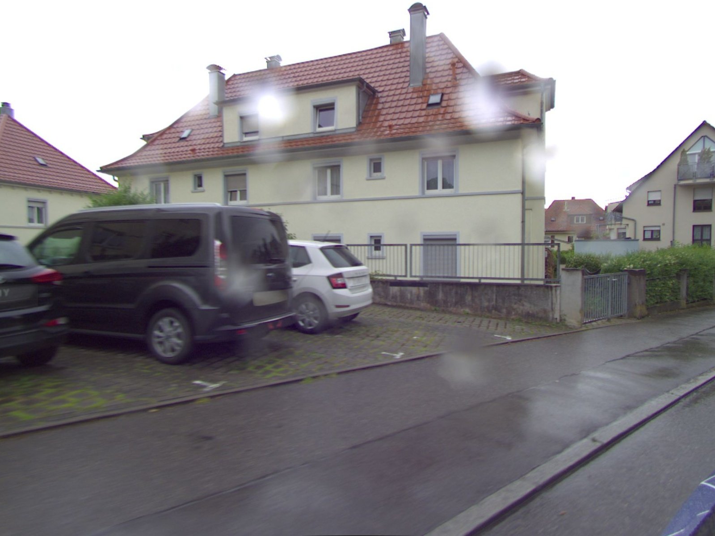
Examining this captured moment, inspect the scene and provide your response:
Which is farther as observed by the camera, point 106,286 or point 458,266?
point 458,266

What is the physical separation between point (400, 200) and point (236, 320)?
11242 millimetres

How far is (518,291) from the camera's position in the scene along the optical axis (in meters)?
9.79

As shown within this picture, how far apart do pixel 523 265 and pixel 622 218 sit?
32.8 metres

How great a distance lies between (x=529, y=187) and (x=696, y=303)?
6221 mm

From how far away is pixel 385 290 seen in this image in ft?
36.4

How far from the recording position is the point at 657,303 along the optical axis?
1188 cm

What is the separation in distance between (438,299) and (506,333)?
2.81 metres

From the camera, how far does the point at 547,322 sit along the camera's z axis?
946 cm

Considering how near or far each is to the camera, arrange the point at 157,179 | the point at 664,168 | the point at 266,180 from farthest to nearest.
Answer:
the point at 664,168
the point at 157,179
the point at 266,180

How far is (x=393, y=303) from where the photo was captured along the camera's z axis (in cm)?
1103

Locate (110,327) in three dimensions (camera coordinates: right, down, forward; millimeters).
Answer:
(-3000, 695, 5416)

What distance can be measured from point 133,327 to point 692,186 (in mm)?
41268

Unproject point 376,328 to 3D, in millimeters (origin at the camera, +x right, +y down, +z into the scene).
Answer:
(316, 995, 7512)

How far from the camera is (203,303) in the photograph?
4.83 m

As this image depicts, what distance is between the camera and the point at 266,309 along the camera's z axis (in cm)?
545

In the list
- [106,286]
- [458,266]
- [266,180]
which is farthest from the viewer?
[266,180]

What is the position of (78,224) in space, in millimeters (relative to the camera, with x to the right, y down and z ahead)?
(-3606, -548, 5755)

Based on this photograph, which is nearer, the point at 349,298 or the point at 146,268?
the point at 146,268

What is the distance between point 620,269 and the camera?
11.7 m

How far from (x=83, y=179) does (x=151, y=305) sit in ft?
95.5

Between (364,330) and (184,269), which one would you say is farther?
(364,330)

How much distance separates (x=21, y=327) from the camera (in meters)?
4.10
